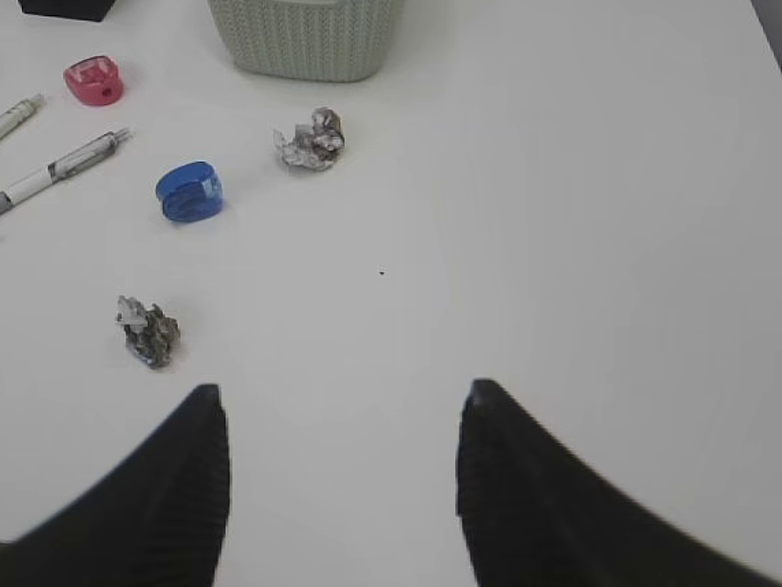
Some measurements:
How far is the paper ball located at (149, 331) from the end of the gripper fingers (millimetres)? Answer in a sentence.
Distance is 271 mm.
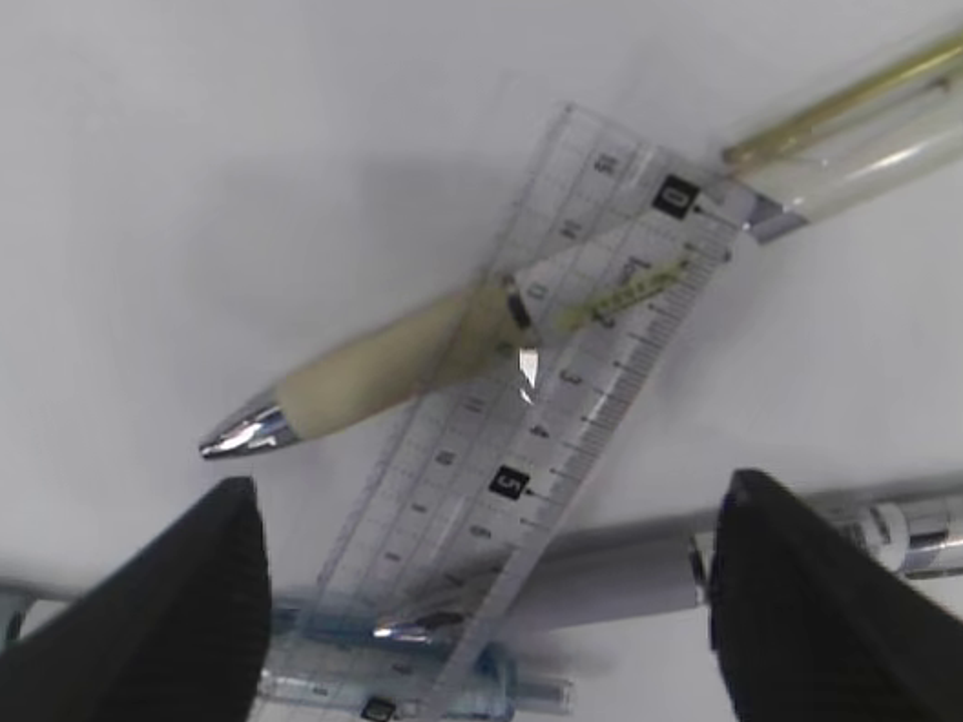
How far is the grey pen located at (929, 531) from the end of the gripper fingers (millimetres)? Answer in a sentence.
Distance is 77 mm.
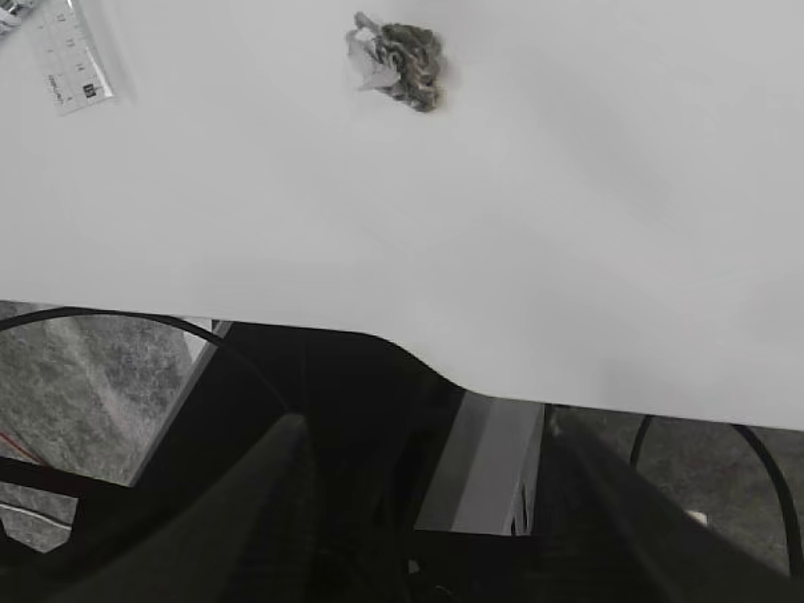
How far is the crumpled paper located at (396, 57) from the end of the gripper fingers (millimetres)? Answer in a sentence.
Distance is 161 mm.
